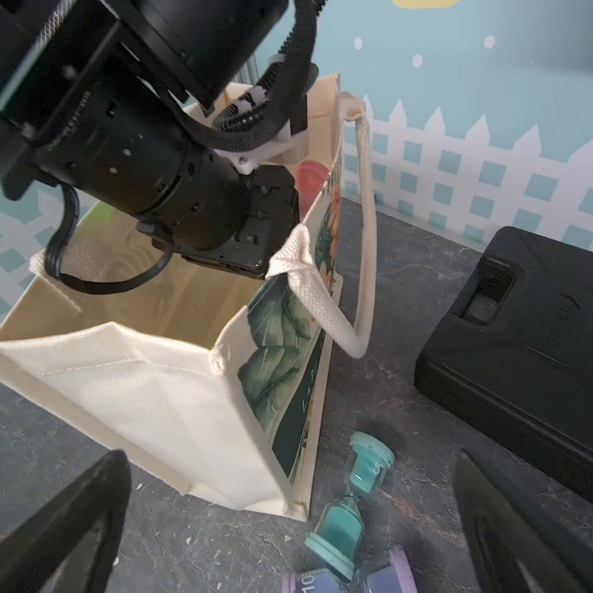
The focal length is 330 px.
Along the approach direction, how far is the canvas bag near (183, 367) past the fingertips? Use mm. About 53 millimetres.
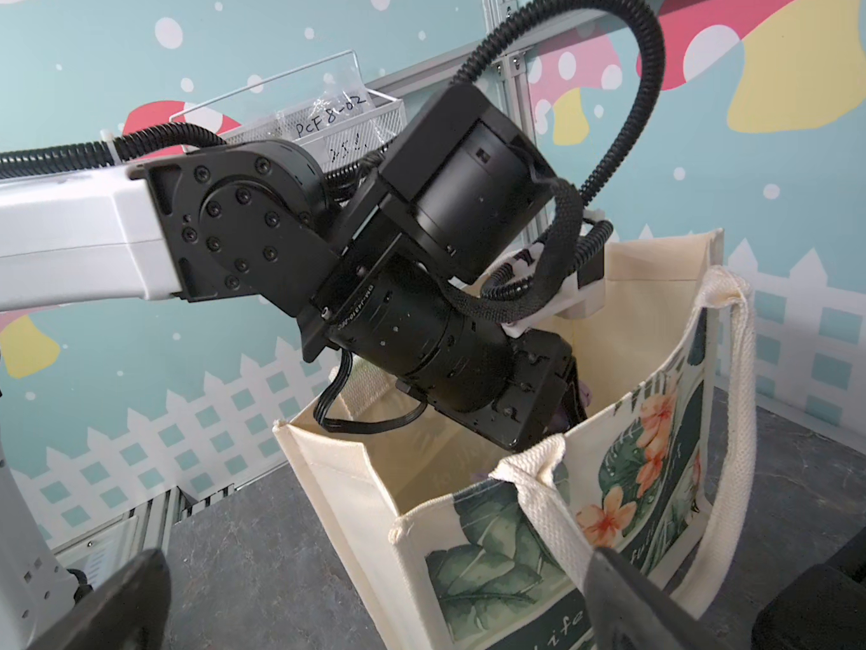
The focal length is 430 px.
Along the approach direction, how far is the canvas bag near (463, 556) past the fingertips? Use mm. About 75 millimetres.
